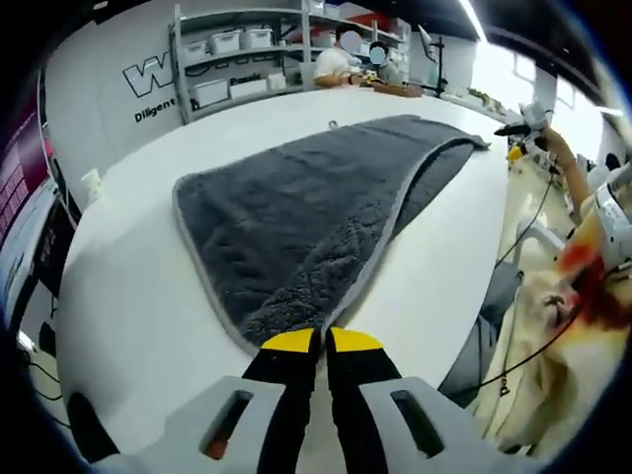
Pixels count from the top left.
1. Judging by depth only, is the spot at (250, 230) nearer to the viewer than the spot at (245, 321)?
no
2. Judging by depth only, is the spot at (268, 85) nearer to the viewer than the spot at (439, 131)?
no
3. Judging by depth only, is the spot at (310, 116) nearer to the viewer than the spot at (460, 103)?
yes
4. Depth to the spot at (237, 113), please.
about 72.7 cm
